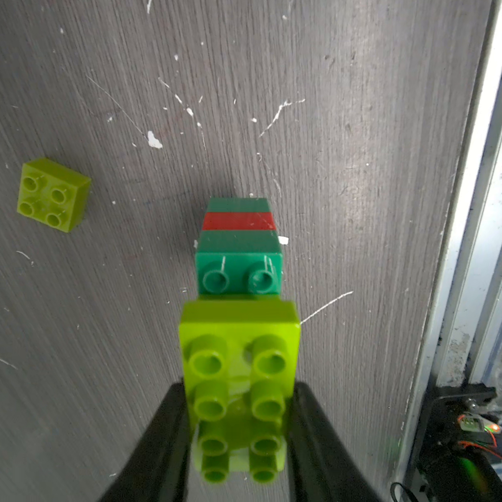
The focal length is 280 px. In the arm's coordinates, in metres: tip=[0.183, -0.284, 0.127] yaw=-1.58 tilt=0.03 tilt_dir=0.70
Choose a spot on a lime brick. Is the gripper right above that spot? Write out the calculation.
Lime brick: pixel (55, 189)
Where the gripper would land: (234, 400)
Error right in the image ~ -0.107 m
Error up in the image ~ 0.043 m
Image right, in the arm's axes = (cos(yaw), sin(yaw)) = (cos(-1.58), sin(-1.58)) = (-0.009, -1.000)
Image up, in the arm's axes = (-sin(yaw), cos(yaw)) = (1.000, -0.009)
Move = error right * image right + error up * image up = -0.107 * (-0.009, -1.000) + 0.043 * (1.000, -0.009) = (0.044, 0.107) m
Target = tip + move = (0.183, -0.284) + (0.044, 0.107) = (0.227, -0.177) m
Distance to move = sqrt(0.044**2 + 0.107**2) = 0.116 m
Lined up (within 0.02 m)? 0.116 >= 0.02, so no
